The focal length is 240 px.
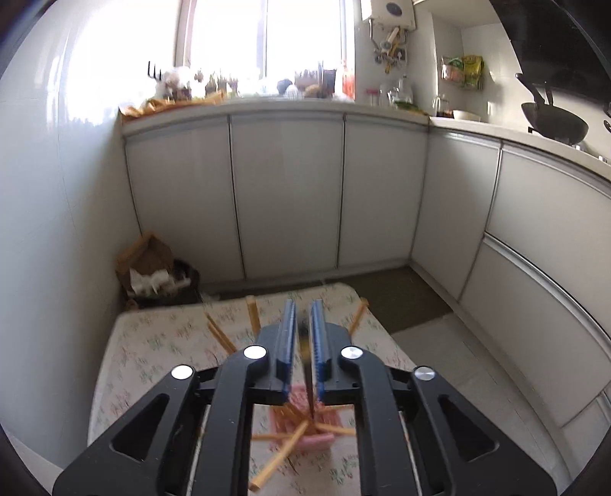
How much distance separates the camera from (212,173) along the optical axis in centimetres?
72.6

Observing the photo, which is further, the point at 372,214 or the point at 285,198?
the point at 372,214

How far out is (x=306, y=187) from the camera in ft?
2.74

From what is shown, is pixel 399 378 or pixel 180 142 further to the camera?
pixel 180 142

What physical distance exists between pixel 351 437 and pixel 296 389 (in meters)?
0.13

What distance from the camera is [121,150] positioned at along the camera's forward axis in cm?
57.0

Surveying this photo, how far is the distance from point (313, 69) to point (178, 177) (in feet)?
3.29

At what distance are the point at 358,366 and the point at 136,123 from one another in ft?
2.91

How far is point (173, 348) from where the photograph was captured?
0.38m

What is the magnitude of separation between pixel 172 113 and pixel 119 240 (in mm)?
447

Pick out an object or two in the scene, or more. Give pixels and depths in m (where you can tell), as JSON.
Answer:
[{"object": "pink perforated plastic holder", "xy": [319, 440], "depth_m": 0.186}, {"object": "dark chopstick", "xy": [306, 366]}]

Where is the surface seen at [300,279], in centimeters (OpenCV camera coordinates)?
(-2.2, 12.8, 103.1)

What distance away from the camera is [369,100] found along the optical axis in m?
1.18

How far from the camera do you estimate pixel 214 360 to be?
367mm

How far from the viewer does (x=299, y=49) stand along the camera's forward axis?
1.05 m

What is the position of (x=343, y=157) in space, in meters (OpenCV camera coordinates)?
(0.138, -0.340, 0.811)

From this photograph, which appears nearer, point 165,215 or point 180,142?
point 180,142

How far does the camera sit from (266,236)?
89.0 centimetres
